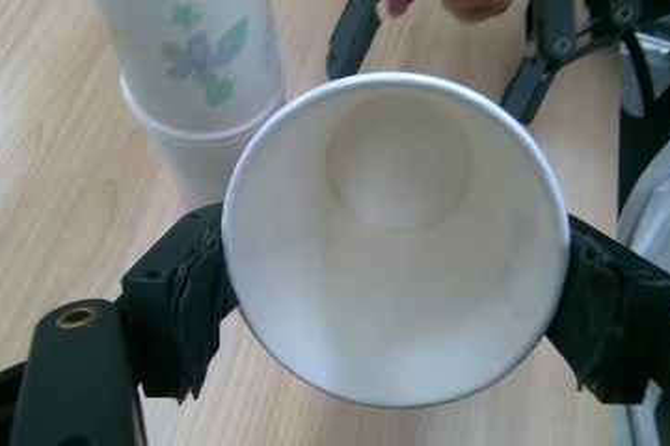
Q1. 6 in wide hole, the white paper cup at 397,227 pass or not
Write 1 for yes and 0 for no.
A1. 1

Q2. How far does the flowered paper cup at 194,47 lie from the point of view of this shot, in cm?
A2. The z-distance from the camera to the flowered paper cup at 194,47 is 13.4 cm.

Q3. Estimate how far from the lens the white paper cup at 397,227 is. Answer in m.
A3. The depth of the white paper cup at 397,227 is 0.159 m.

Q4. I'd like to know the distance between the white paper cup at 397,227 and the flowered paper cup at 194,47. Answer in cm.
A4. A string stretched from the white paper cup at 397,227 to the flowered paper cup at 194,47 would measure 9.7 cm.

